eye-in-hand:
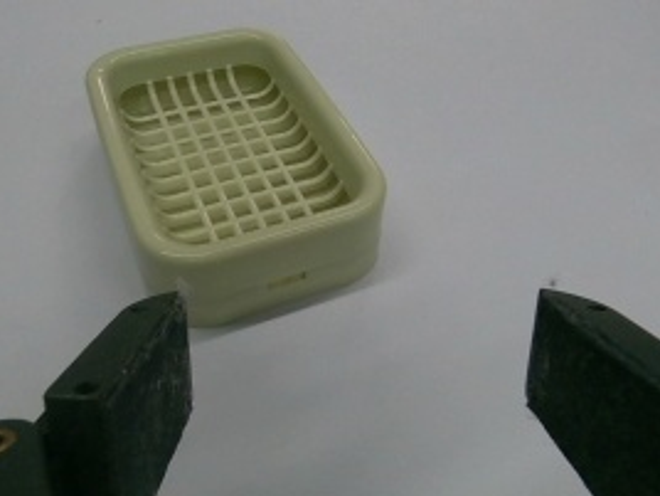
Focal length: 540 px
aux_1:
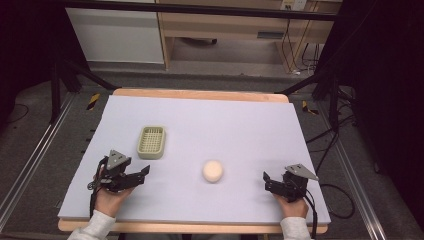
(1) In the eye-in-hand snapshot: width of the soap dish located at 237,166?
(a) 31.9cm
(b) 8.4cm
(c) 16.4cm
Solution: b
